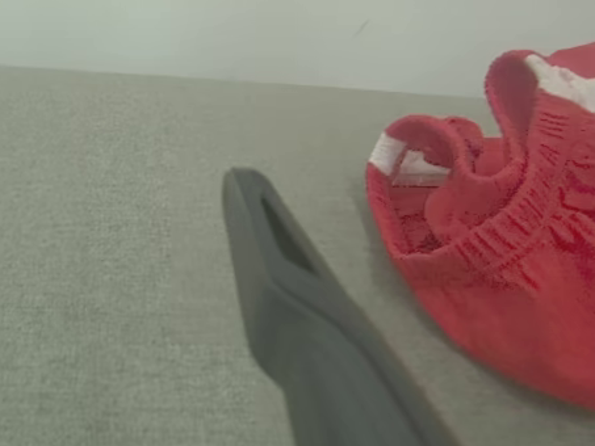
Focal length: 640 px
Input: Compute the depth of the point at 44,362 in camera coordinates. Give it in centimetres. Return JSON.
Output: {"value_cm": 21.6}
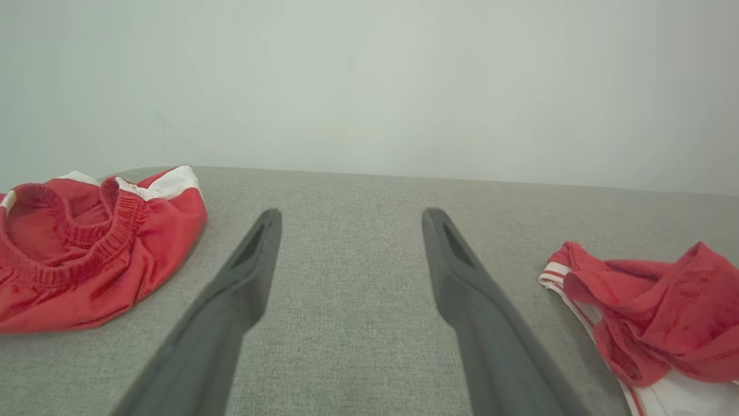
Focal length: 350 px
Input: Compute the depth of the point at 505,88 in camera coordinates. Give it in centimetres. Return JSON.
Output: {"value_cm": 59.3}
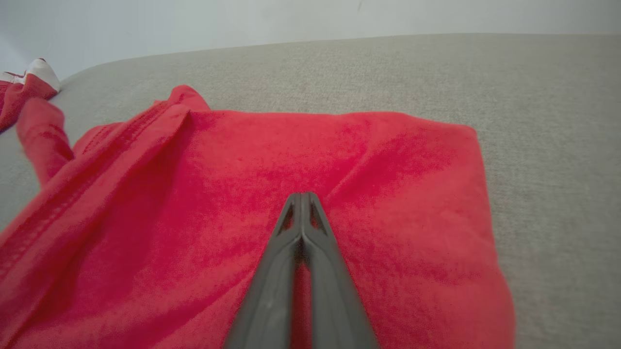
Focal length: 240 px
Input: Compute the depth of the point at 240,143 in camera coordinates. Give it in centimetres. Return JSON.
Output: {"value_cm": 14.0}
